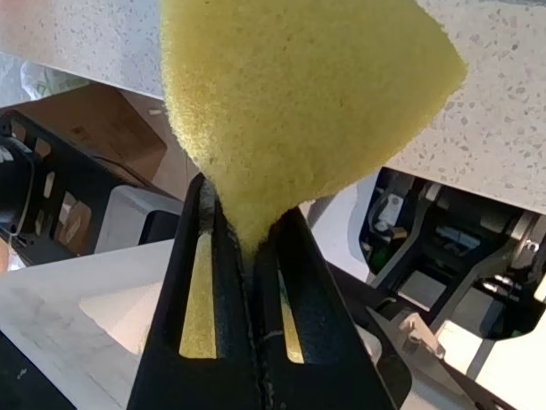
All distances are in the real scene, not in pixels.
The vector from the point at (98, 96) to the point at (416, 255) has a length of 112.4 centimetres.
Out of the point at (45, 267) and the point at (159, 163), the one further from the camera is the point at (159, 163).
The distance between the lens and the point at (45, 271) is 34.2 centimetres.
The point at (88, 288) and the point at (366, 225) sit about 86.3 centimetres from each other.
